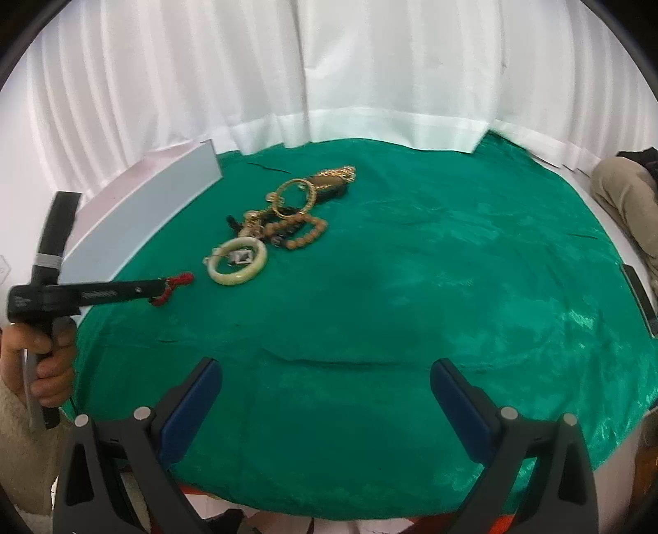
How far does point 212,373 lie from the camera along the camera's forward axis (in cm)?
9.5

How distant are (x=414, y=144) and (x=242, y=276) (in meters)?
0.486

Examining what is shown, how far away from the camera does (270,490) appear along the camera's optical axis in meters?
0.135

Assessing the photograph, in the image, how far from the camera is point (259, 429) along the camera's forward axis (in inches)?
6.63

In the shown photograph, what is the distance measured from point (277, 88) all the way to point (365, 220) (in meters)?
0.439

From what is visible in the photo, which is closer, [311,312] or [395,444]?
[395,444]

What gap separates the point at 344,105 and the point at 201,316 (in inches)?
22.12

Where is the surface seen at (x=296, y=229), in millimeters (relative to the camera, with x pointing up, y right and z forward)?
(70, -38, 327)

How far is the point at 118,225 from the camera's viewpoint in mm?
313

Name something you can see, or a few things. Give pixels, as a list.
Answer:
- phone [642, 296]
- red bracelet [181, 279]

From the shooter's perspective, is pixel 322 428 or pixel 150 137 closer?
pixel 322 428

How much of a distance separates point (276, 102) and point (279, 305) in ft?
1.734

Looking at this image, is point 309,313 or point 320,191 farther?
point 320,191

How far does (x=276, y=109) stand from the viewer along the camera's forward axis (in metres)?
0.507

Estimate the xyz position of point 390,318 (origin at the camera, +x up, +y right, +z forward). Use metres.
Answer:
(-0.033, 0.060, 0.224)

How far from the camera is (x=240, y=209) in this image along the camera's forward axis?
1.292ft

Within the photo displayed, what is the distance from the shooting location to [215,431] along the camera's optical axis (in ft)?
0.549

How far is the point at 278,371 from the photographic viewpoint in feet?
0.661
